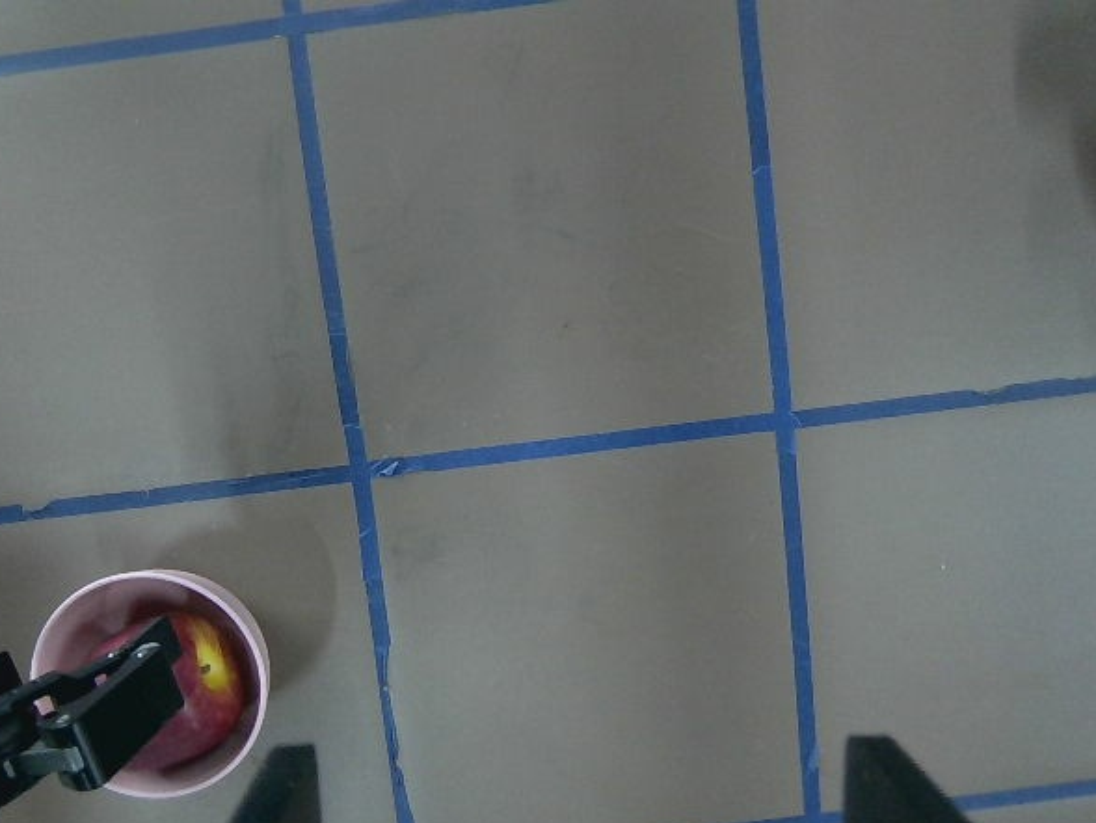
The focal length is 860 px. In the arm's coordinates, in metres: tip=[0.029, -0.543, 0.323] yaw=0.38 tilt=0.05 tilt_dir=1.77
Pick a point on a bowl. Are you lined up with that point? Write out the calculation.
Bowl: pixel (118, 600)
Going straight down, the gripper lands at: (534, 520)
Gap right in the image ≈ -0.227 m
Gap up in the image ≈ -0.037 m
Image right, in the arm's axes = (cos(yaw), sin(yaw)) = (cos(0.38), sin(0.38)) = (0.929, 0.371)
Image up, in the arm's axes = (-sin(yaw), cos(yaw)) = (-0.371, 0.929)
Move = gap right × image right + gap up × image up = -0.227 × (0.929, 0.371) + (-0.037) × (-0.371, 0.929) = (-0.197, -0.119) m
Goal = tip + move = (0.029, -0.543) + (-0.197, -0.119) = (-0.168, -0.662) m
Length of the move = √((-0.197)² + (-0.119)²) = 0.230 m
Lined up (within 0.02 m)? 0.230 ≥ 0.02, so no
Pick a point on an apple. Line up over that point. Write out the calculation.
Apple: pixel (207, 671)
Going straight down, the gripper lands at: (534, 520)
Gap right in the image ≈ -0.172 m
Gap up in the image ≈ -0.069 m
Image right, in the arm's axes = (cos(yaw), sin(yaw)) = (cos(0.38), sin(0.38)) = (0.929, 0.371)
Image up, in the arm's axes = (-sin(yaw), cos(yaw)) = (-0.371, 0.929)
Move = gap right × image right + gap up × image up = -0.172 × (0.929, 0.371) + (-0.069) × (-0.371, 0.929) = (-0.134, -0.128) m
Goal = tip + move = (0.029, -0.543) + (-0.134, -0.128) = (-0.105, -0.671) m
Length of the move = √((-0.134)² + (-0.128)²) = 0.185 m
Lined up to begin with (within 0.02 m)? 0.185 ≥ 0.02, so no
